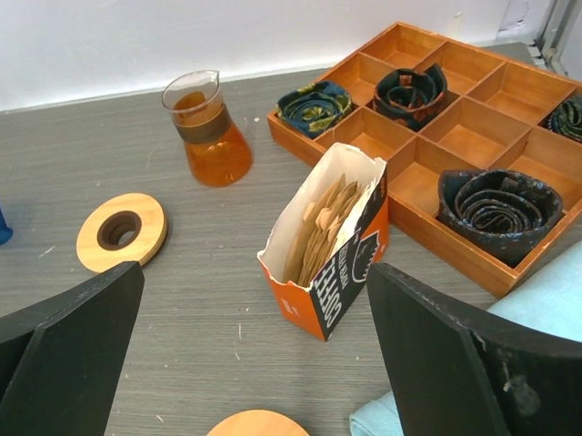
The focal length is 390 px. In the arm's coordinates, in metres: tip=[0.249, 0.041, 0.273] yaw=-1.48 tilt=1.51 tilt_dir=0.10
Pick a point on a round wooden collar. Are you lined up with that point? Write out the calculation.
Round wooden collar: pixel (129, 215)
Spot straight below the gripper: (322, 411)
Offset right in the picture ≈ -0.223 m
Offset up in the picture ≈ 0.239 m
Picture right, in the arm's axes = (cos(yaw), sin(yaw)) = (cos(-1.48), sin(-1.48)) = (0.091, -0.996)
Picture up, in the arm's axes = (-sin(yaw), cos(yaw)) = (0.996, 0.091)
Move = offset right × picture right + offset up × picture up = -0.223 × (0.091, -0.996) + 0.239 × (0.996, 0.091) = (0.218, 0.244) m
New position = tip + move = (0.249, 0.041) + (0.218, 0.244) = (0.467, 0.285) m
Distance to move = √(0.218² + 0.244²) = 0.327 m
Lined up (within 0.02 m)? 0.327 ≥ 0.02, so no
